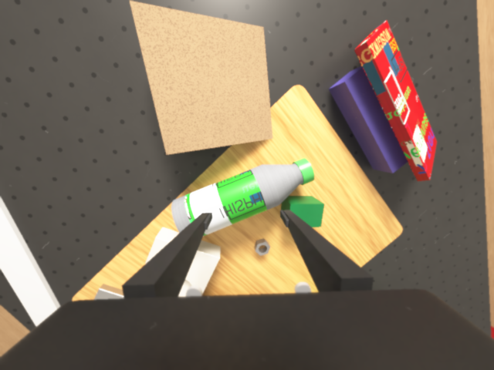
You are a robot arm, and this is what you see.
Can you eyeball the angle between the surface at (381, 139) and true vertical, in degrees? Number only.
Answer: 90
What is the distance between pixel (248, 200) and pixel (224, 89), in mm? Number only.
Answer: 118
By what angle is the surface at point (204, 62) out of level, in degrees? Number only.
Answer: 23
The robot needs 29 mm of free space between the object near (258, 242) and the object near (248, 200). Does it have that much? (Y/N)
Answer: Y.
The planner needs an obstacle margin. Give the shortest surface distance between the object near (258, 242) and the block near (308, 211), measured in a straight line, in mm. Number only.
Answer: 39
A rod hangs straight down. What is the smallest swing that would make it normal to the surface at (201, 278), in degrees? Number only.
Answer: 0
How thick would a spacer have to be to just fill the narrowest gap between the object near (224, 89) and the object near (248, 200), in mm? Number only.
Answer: 29
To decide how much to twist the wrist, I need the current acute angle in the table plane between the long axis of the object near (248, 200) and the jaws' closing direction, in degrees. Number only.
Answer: 19
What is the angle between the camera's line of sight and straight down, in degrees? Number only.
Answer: 16
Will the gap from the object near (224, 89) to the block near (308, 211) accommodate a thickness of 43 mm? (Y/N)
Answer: Y.
